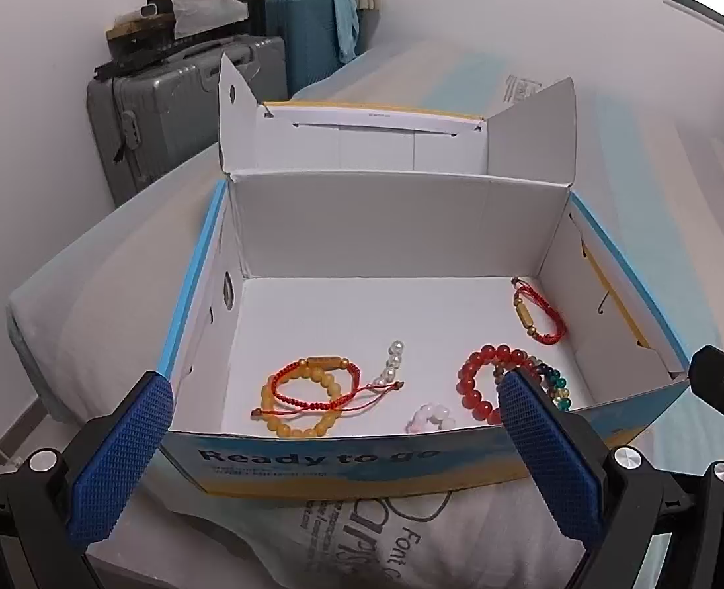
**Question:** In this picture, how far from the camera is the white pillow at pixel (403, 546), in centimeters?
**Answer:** 26.4 cm

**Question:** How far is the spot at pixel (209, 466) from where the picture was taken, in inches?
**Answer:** 7.9 in

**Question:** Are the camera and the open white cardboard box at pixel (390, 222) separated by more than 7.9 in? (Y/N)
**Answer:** Y

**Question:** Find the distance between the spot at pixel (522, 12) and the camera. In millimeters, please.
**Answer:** 986 mm

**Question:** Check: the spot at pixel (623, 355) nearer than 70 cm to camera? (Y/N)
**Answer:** Y

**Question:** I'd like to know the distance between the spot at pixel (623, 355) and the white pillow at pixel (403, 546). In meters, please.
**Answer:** 0.231 m

